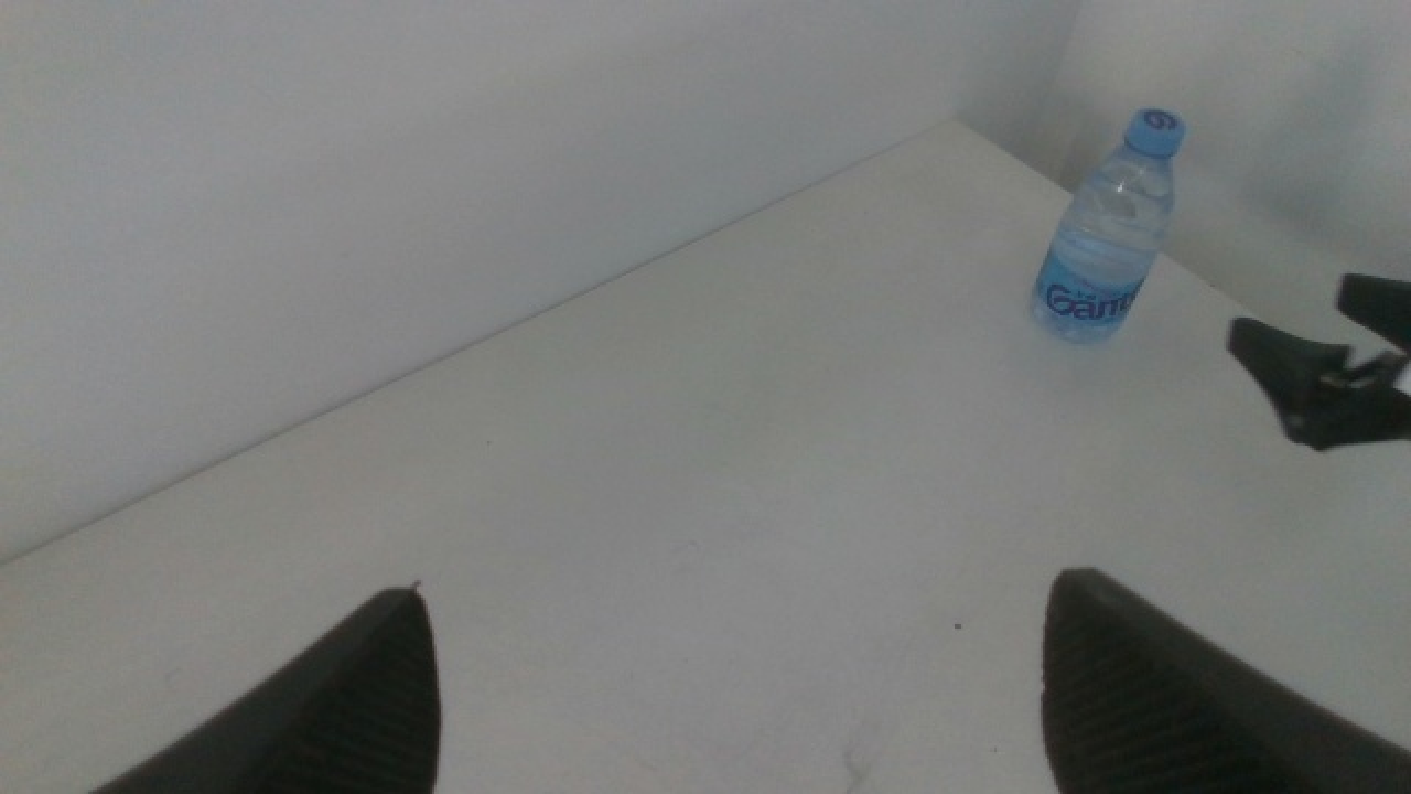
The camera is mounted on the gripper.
Q1. From end to end, how long is the bottle? (Unit: millimetres)
A1. It's 160 millimeters long.

Q2. Grasp planning: width of the bottle? (Unit: millimetres)
A2. I'd put it at 59 millimeters.

Q3. How far away from the viewer does the bottle sit? (Unit: millimetres)
A3. Maybe 616 millimeters.

